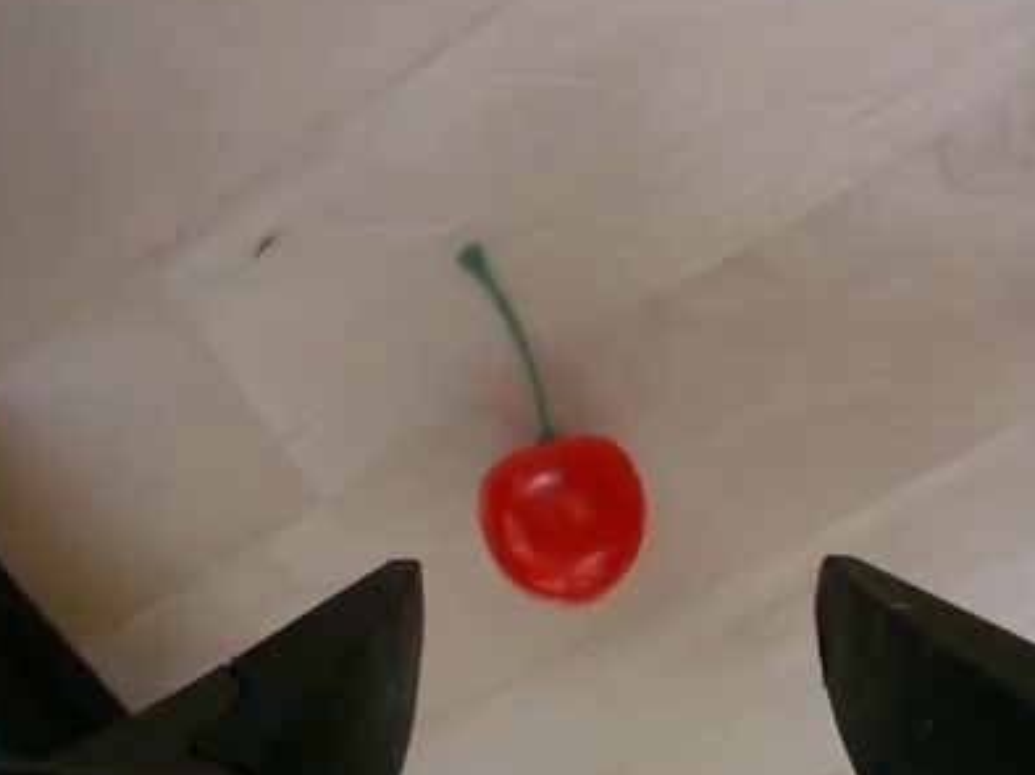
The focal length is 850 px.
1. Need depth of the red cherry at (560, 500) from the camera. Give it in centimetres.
about 12.7 centimetres
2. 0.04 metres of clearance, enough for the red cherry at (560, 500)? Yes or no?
yes
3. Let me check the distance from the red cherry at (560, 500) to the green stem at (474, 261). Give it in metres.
about 0.039 metres
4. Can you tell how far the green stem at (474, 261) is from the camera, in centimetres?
about 13.0 centimetres
